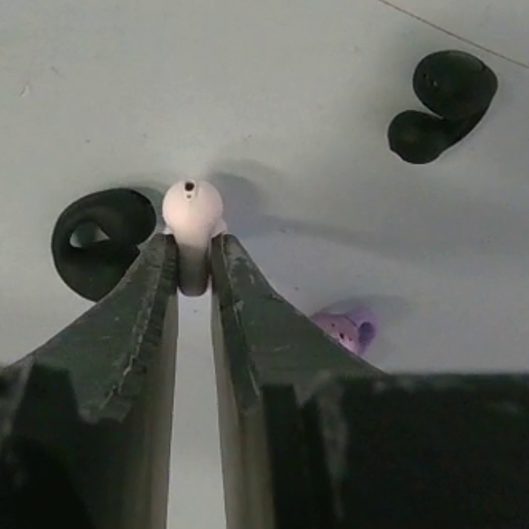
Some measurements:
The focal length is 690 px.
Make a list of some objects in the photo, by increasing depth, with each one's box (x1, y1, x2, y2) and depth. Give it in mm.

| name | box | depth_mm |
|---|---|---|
| black curved object | [387, 49, 499, 164] | 146 |
| black curved object | [51, 188, 158, 301] | 149 |

